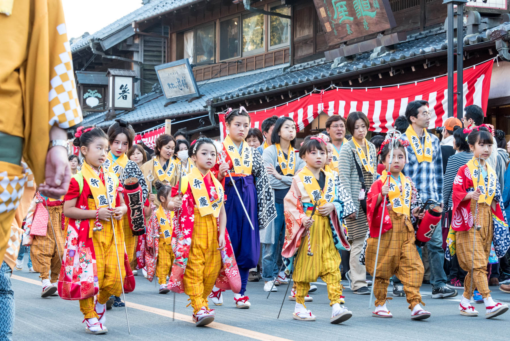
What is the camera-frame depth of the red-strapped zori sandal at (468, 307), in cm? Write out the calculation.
Edges: (463, 295), (463, 315)
Actual size parallel to the image plane ≈ 19.4 cm
Size in pixels = 315 - 295 = 20 px
Focal length ≈ 590 px
Distance = focal length · actual size / size in pixels = 590 · 19.4 / 20 = 572.3 cm
